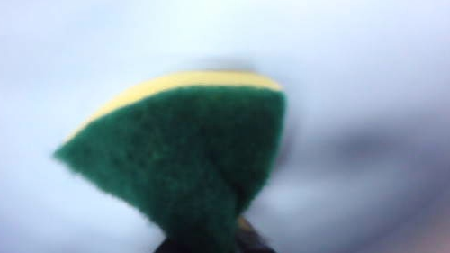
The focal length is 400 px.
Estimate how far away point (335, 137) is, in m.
0.159
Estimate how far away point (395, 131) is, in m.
0.157
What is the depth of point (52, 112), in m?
0.155
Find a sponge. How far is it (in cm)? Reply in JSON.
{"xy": [183, 147], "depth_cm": 12.3}
